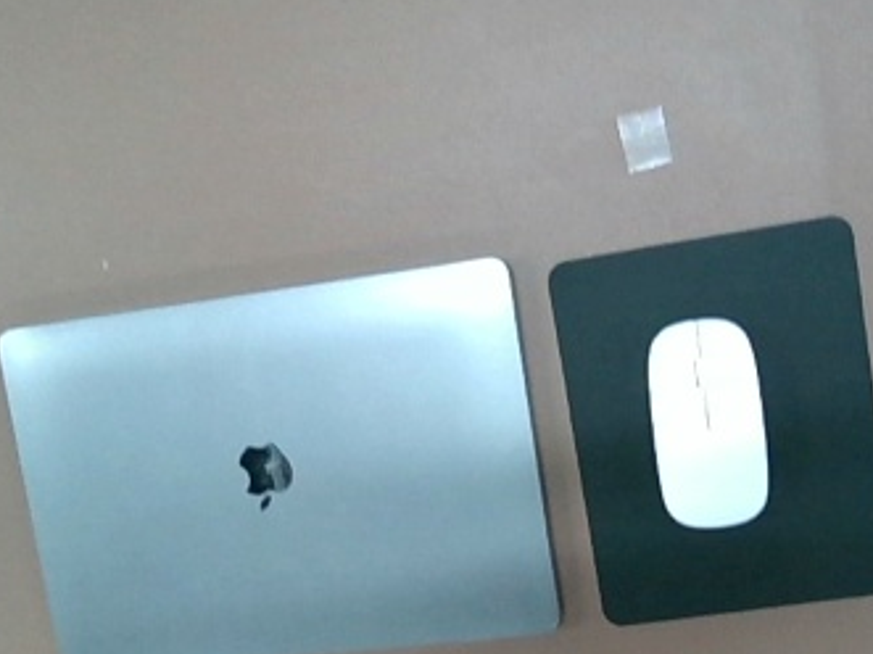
How wide should I open the fingers to get around the mouse at (713, 423)? I need it in cm. Number only. Answer: 6
What's the physical length of the mouse at (713, 423)? I need it in cm. Number only. Answer: 12
How much distance separates the camera from the mouse at (713, 423)? I need it in cm. Number only. Answer: 56
